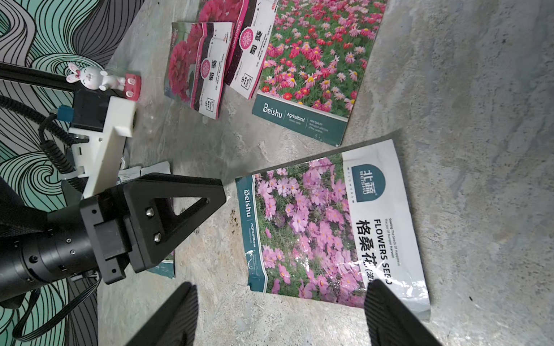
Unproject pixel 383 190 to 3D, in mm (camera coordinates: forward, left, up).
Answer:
(184, -79, -12)

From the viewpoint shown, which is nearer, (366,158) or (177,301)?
(177,301)

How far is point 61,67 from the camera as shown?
26.10 inches

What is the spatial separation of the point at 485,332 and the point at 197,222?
0.705 feet

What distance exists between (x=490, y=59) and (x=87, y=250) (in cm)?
31.5

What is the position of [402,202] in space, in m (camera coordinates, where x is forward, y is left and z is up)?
(0.176, -0.089, -0.019)

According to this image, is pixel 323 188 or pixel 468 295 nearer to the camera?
pixel 468 295

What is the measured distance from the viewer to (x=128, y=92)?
0.469m

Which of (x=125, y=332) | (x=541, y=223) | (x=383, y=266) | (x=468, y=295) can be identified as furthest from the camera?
(x=125, y=332)

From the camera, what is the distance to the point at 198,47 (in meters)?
0.331

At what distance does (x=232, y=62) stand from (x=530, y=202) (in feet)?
0.947

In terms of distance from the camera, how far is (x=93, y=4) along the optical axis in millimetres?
512

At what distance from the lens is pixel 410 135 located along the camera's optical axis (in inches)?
6.82

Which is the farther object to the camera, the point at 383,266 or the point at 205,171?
the point at 205,171

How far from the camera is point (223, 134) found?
0.301m

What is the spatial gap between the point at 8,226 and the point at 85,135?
0.086m

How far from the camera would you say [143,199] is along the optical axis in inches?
7.83

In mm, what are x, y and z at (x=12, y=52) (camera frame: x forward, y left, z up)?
(587, 671, 285)

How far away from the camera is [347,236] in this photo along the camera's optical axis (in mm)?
201

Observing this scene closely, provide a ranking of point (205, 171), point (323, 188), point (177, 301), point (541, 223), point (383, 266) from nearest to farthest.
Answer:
1. point (177, 301)
2. point (541, 223)
3. point (383, 266)
4. point (323, 188)
5. point (205, 171)

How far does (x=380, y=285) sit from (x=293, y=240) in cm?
14.7

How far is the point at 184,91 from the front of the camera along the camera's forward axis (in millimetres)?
359

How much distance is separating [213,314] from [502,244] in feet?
0.965
